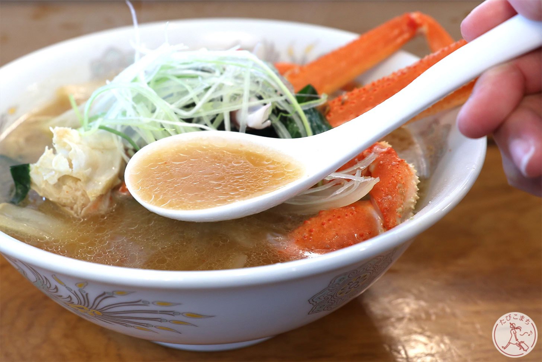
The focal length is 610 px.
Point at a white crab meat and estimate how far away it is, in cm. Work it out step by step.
Pixel: (79, 170)
Endpoints: (40, 194), (119, 144)
Span in the image = sqrt((119 - 40)^2 + (194 - 144)^2) = 93 px
Real span ≈ 3.6 cm
Depth = focal length * real span / span in the image = 610 * 3.6 / 93 = 23.6 cm
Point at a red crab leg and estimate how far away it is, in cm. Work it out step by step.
Pixel: (365, 52)
Endpoints: (290, 82), (437, 23)
Span in the image = sqrt((437 - 290)^2 + (82 - 23)^2) = 158 px
Real span ≈ 7.9 cm
Depth = focal length * real span / span in the image = 610 * 7.9 / 158 = 30.5 cm
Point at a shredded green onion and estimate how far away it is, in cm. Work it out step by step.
Pixel: (191, 96)
Endpoints: (72, 103), (323, 98)
Span in the image = sqrt((323 - 72)^2 + (103 - 98)^2) = 251 px
Real span ≈ 10.4 cm
Depth = focal length * real span / span in the image = 610 * 10.4 / 251 = 25.3 cm
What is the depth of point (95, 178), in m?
0.236
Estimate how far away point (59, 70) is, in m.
0.310
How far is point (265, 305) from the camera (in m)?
0.186
